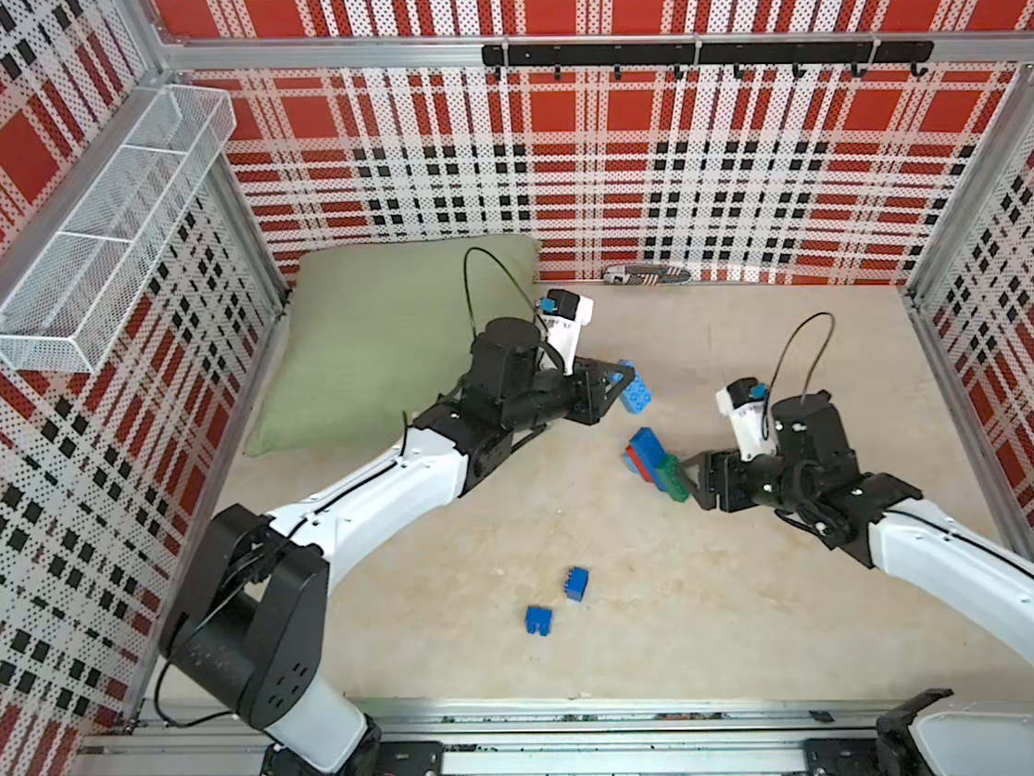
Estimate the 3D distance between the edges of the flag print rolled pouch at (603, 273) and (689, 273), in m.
0.156
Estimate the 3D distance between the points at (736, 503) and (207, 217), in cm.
90.3
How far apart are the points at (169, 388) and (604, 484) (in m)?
0.634
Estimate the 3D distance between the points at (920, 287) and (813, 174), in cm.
32.4
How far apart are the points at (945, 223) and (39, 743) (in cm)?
142.1
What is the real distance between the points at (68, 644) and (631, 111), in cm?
98.3
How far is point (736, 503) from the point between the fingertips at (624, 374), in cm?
19.9
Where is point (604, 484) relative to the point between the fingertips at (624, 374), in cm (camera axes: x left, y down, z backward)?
1.6, 16.6, -16.2
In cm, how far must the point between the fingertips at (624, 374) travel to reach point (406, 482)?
34.8
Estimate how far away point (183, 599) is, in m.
0.465
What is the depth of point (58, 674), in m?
0.745
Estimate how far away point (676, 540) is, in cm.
93.3
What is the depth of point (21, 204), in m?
0.704
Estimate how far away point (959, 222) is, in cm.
112.8
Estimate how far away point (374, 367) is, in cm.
96.6
